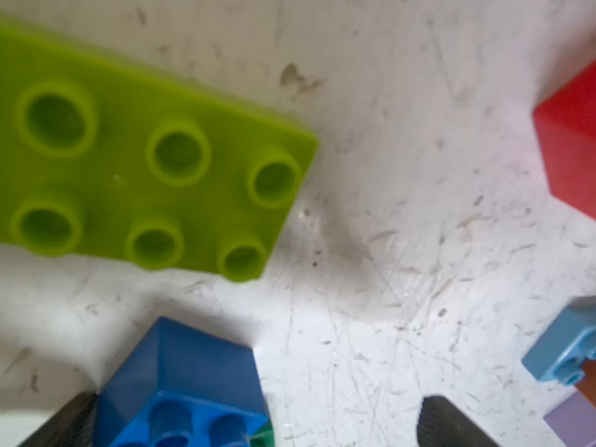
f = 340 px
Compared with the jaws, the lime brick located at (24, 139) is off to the left.
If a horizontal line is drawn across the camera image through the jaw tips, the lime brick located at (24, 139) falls above it.
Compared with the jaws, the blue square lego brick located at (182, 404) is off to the left.
